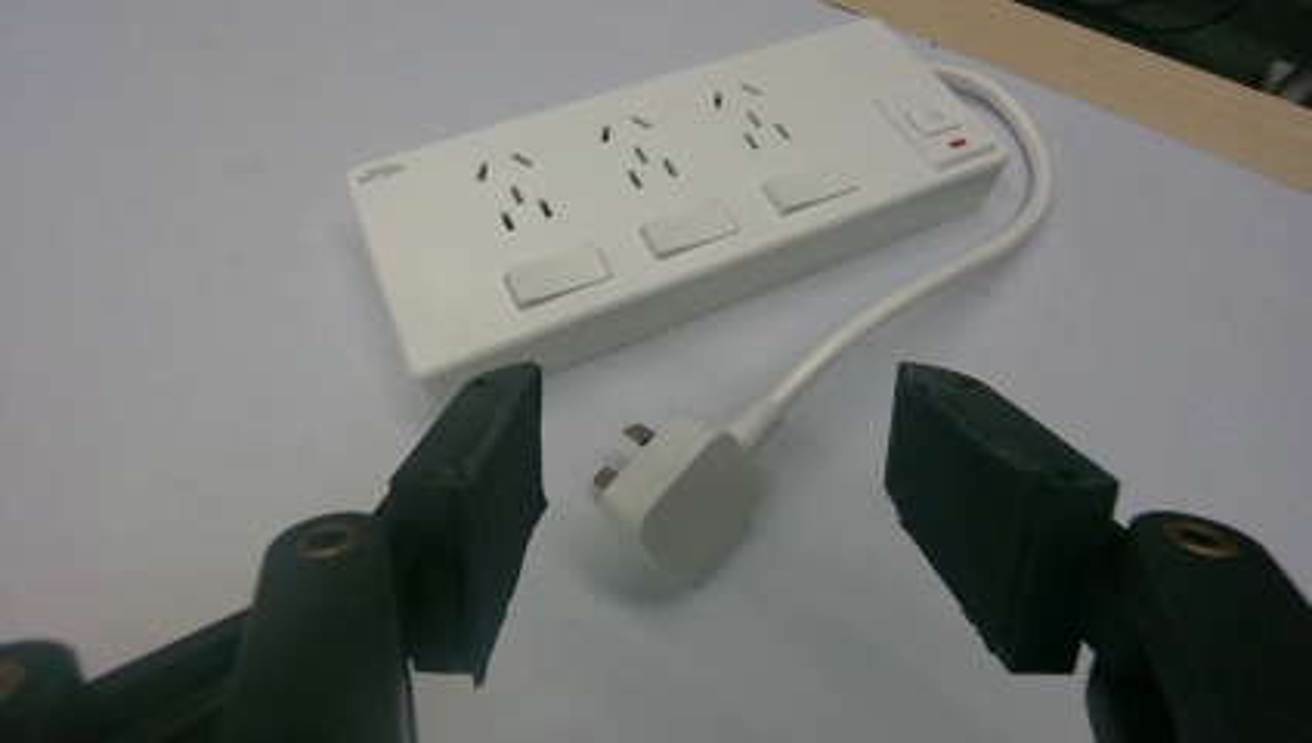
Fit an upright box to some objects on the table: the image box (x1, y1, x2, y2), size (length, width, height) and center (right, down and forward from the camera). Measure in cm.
- white power strip: [350, 22, 1009, 381]; [20.9, 8.9, 2.7]; [1.1, -6.2, 23.5] cm

